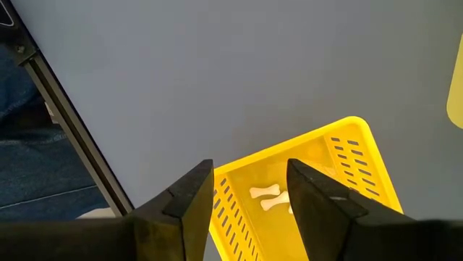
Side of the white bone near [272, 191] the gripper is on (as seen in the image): left
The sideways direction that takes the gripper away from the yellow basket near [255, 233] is left.
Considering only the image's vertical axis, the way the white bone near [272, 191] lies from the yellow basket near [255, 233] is up.
